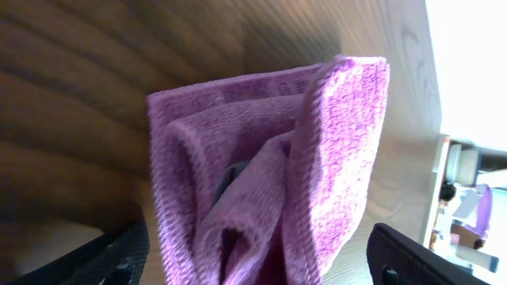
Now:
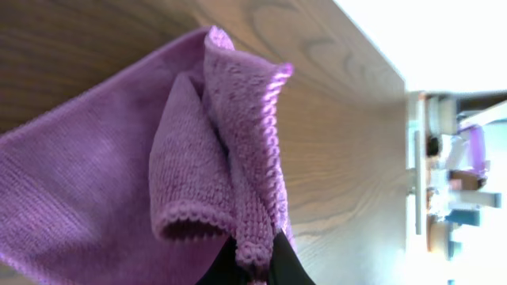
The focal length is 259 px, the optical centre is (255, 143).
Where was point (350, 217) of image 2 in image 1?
[387, 218]
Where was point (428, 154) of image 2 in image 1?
[440, 198]
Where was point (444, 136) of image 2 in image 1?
[457, 185]
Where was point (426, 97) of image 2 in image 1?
[450, 143]
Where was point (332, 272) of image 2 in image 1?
[366, 263]
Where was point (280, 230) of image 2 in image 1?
on the gripper
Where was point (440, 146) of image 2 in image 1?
[454, 193]
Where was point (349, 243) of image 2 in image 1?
hidden
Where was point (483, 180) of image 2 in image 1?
[482, 241]
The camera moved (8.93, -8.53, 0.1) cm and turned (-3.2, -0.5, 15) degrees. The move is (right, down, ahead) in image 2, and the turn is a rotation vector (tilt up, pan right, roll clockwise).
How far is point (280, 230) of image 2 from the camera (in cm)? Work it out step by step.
Match in image 1: it moves with the camera, so can't triangulate
Estimated depth ≈ 8.3 cm
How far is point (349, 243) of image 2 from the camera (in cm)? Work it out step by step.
Match in image 1: hidden, so can't triangulate
Estimated depth ≈ 43.5 cm
